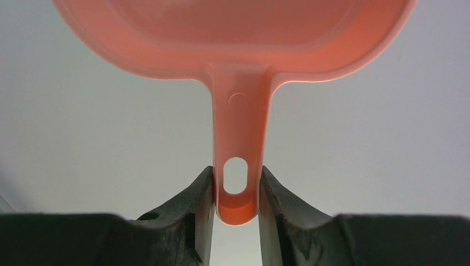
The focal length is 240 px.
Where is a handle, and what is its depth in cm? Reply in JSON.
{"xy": [240, 91], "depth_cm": 10.1}
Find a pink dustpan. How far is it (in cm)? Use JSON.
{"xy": [244, 45], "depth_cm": 10.7}
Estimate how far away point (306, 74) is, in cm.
10.1
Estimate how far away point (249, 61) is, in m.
0.098
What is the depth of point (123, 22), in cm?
9.9
